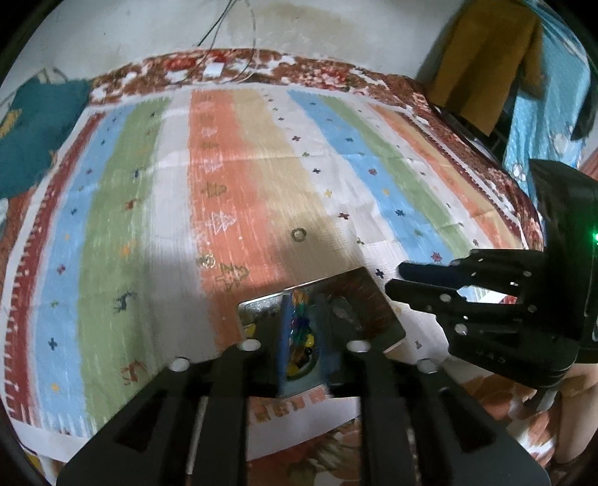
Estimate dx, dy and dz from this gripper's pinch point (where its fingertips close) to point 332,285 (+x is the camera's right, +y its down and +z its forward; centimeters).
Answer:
(3.1, 0.5, 10.6)

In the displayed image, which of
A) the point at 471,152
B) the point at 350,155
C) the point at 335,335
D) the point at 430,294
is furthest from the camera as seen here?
the point at 471,152

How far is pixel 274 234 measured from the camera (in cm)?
31.7

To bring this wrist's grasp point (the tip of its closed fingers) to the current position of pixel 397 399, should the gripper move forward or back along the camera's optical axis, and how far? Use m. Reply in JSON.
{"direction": "back", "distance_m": 0.083}

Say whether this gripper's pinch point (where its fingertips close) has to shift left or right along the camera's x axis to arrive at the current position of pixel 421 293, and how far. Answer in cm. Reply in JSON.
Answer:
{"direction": "right", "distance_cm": 7.8}

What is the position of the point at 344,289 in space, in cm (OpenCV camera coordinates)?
(4.7, 4.7, 25.5)

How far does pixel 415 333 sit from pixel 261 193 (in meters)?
0.307

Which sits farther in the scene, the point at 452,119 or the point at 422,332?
the point at 452,119

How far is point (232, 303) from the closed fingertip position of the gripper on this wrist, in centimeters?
14.6

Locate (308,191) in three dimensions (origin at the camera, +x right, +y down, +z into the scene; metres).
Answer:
(0.009, -0.095, 0.383)

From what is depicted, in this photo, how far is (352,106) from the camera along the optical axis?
701mm

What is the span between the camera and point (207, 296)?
24.4 cm

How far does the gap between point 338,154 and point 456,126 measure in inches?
39.29

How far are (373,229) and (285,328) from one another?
0.309 m

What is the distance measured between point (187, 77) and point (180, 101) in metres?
0.233

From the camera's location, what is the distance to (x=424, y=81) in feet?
3.424

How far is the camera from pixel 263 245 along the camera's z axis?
30.3cm

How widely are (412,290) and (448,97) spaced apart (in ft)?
4.449

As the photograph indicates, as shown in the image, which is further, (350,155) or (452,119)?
(452,119)

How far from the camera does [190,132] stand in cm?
41.3

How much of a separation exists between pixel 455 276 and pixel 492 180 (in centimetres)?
94.0

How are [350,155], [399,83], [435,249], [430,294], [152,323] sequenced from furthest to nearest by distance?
1. [399,83]
2. [350,155]
3. [435,249]
4. [152,323]
5. [430,294]

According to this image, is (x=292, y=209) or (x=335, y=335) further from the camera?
(x=292, y=209)

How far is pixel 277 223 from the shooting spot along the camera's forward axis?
0.329m

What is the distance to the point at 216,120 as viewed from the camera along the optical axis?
0.458m

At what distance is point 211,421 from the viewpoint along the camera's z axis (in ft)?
0.131

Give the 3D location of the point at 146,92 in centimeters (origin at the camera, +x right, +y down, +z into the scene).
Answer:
(-52.4, -51.8, 49.9)
